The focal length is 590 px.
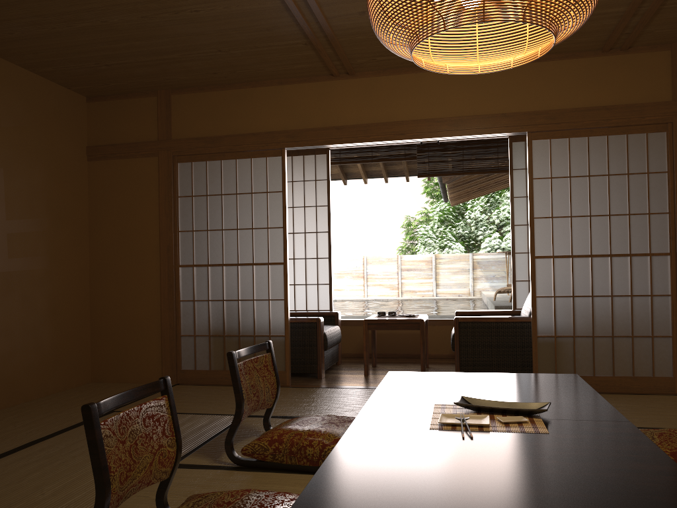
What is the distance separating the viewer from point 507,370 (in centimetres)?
473

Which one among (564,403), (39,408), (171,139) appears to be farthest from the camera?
(171,139)

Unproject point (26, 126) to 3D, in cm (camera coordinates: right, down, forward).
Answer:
(-236, -105, 443)

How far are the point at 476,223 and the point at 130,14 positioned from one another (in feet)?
46.5

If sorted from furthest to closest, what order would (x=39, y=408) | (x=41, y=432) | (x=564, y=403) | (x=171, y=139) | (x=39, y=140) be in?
(x=171, y=139) → (x=39, y=140) → (x=39, y=408) → (x=41, y=432) → (x=564, y=403)

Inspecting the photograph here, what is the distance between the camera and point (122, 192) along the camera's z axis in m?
5.07

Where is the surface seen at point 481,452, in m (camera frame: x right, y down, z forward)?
(0.44, 0.57, 1.79)

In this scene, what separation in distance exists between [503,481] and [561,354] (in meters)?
5.85

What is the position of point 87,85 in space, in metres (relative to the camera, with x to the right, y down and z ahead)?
(-2.07, -1.49, 4.84)

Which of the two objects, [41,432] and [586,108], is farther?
[586,108]

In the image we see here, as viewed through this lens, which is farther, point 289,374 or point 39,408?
point 289,374

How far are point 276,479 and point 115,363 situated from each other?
9.78 feet

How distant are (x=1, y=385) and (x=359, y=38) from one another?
11.4 ft

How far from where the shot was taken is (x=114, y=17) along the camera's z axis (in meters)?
3.58

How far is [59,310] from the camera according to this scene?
4.75 metres

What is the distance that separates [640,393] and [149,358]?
3883mm

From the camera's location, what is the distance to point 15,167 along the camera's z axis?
4310 mm

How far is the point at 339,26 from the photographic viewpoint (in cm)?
378

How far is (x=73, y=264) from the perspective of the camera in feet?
16.2

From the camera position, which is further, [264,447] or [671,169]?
[671,169]

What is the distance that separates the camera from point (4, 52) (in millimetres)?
4095

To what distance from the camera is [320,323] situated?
16.6 feet

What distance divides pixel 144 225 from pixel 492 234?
484 inches
